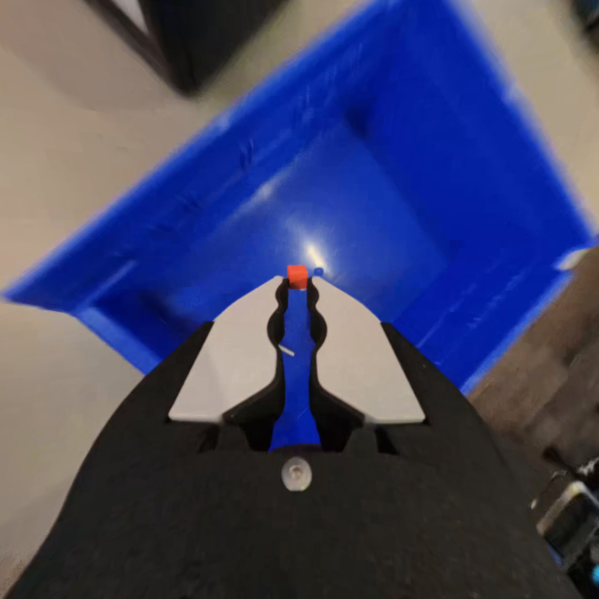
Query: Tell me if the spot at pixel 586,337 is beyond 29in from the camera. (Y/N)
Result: Y
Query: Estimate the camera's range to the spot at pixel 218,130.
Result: about 12.1cm
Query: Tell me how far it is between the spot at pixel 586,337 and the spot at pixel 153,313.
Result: about 188.6cm
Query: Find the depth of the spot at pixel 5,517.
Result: about 20.3cm
